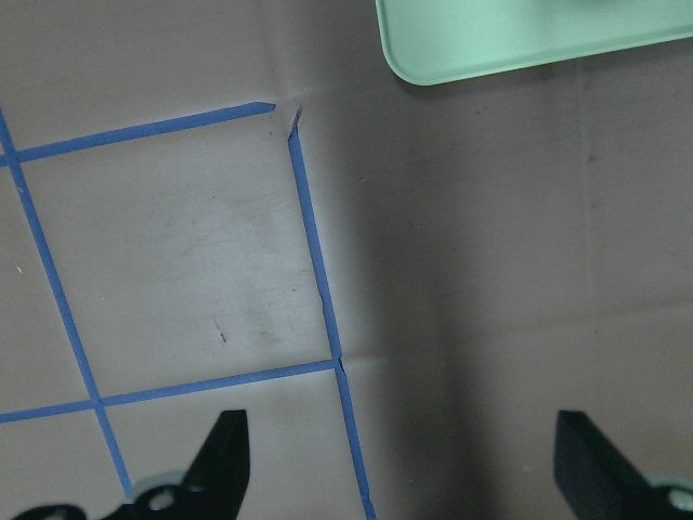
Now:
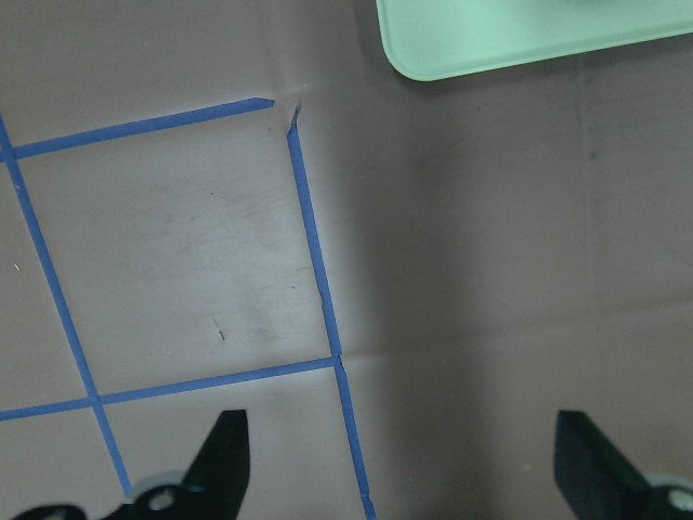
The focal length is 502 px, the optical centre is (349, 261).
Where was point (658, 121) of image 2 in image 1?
[656, 125]
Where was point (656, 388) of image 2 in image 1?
[655, 390]
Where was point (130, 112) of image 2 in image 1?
[132, 116]
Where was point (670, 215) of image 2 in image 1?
[669, 217]
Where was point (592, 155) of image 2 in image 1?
[591, 158]
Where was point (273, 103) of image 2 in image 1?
[274, 107]
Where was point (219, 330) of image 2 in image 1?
[220, 333]
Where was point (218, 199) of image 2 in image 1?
[219, 203]
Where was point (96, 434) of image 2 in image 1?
[98, 436]
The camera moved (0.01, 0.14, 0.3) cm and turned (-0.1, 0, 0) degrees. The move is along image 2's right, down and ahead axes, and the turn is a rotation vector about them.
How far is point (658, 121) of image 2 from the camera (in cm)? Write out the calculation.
In image 1: (656, 125)
Lens distortion: small
Corrected for the turn = (656, 125) rotated by (0.1, 0, 0) degrees = (656, 124)
Parallax in y = 124 - 121 = 3 px, too small to triangulate
Estimated depth ≈ 41.5 cm
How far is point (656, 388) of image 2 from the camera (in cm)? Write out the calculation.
In image 1: (655, 390)
Lens distortion: small
Corrected for the turn = (655, 390) rotated by (0.1, 0, 0) degrees = (655, 389)
Parallax in x = 655 - 656 = -1 px, too small to triangulate
Estimated depth ≈ 47.9 cm
